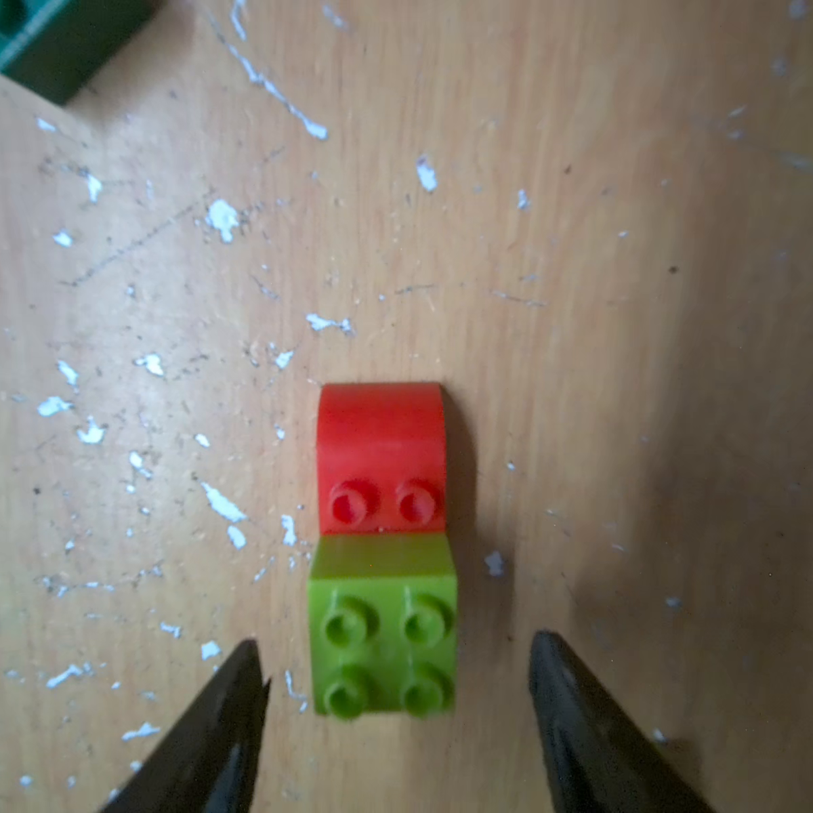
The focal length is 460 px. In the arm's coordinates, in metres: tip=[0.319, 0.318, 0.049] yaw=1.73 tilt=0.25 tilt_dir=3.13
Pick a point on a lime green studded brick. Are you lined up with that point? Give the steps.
Lime green studded brick: pixel (381, 582)
Going straight down, the gripper lands at: (390, 657)
Gap right in the picture ≈ -0.002 m
Gap up in the picture ≈ 0.015 m
Picture right, in the arm's axes = (cos(yaw), sin(yaw)) = (cos(1.73), sin(1.73)) = (-0.159, 0.987)
Picture up, in the arm's axes = (-sin(yaw), cos(yaw)) = (-0.987, -0.159)
Move = gap right * picture right + gap up * picture up = -0.002 * (-0.159, 0.987) + 0.015 * (-0.987, -0.159) = (-0.014, -0.004) m
New position = tip + move = (0.319, 0.318) + (-0.014, -0.004) = (0.305, 0.314) m
Distance to move = sqrt((-0.014)^2 + (-0.004)^2) = 0.015 m
Lined up (within 0.02 m)? 0.015 < 0.02, so yes
